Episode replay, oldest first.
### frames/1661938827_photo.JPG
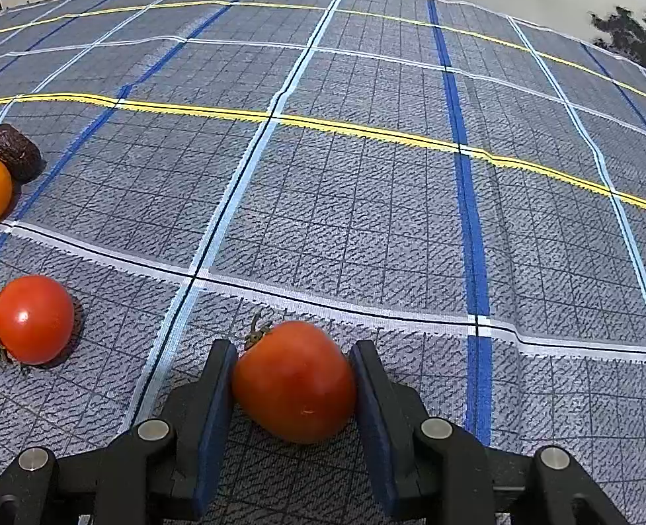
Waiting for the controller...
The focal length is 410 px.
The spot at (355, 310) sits 141 millimetres from the camera.
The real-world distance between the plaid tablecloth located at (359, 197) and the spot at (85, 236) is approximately 121 millimetres.
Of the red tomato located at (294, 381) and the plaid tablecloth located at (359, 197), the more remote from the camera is the plaid tablecloth.
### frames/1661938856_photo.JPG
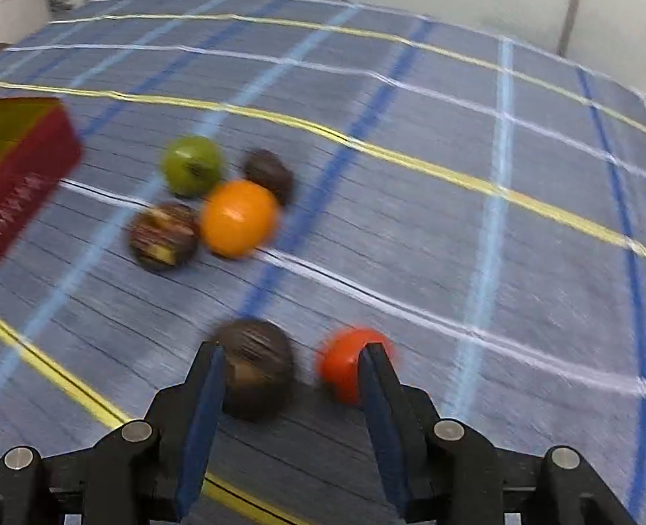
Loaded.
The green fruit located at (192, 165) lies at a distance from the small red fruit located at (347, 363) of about 138 millimetres.
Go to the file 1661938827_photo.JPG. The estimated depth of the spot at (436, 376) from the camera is 127 millimetres.
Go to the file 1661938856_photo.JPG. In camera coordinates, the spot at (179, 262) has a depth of 194 millimetres.
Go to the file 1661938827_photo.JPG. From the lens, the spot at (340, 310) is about 141 millimetres away.
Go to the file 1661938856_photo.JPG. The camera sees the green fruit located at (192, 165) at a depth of 211 millimetres.
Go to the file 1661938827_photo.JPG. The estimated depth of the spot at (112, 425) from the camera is 108 millimetres.
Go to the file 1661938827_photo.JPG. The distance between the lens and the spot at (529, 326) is 140 millimetres.
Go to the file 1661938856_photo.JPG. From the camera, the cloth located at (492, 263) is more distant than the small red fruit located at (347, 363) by 62 millimetres.
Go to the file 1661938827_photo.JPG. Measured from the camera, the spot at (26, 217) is 157 millimetres away.
